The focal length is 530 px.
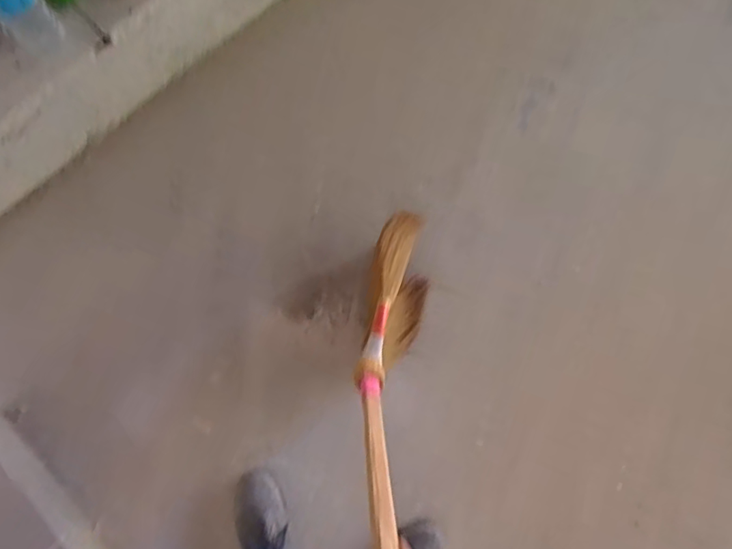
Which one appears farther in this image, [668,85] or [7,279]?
[668,85]

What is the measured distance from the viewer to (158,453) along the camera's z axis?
1.081 metres

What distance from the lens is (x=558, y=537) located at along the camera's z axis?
45.40 inches

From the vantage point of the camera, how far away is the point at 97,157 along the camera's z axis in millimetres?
1119

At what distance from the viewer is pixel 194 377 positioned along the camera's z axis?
112.5 cm

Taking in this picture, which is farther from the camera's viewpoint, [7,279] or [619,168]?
[619,168]

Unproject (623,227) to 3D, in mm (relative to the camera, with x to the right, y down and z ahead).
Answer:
(576, -111, 1237)

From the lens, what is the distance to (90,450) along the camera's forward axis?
1066 mm

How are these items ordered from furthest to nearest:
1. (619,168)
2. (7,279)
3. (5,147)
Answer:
(619,168), (7,279), (5,147)

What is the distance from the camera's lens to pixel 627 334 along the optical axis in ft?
3.935

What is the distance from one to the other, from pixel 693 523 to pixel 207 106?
4.497 ft

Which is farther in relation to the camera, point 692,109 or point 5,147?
point 692,109

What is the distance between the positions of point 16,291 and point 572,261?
1230 mm

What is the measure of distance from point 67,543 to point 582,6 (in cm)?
158.6

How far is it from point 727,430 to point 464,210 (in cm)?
71.7

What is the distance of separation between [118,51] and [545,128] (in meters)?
0.931

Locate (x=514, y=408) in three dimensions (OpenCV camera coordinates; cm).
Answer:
(31.0, 28.0, 117.0)

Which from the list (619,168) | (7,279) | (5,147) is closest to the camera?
(5,147)

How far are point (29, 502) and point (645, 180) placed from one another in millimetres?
1453

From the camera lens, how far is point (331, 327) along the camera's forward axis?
3.835ft

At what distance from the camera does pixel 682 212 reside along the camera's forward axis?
1.246m

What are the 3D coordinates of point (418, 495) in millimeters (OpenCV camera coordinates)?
(103, 450, 1136)

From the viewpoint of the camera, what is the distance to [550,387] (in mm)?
1175
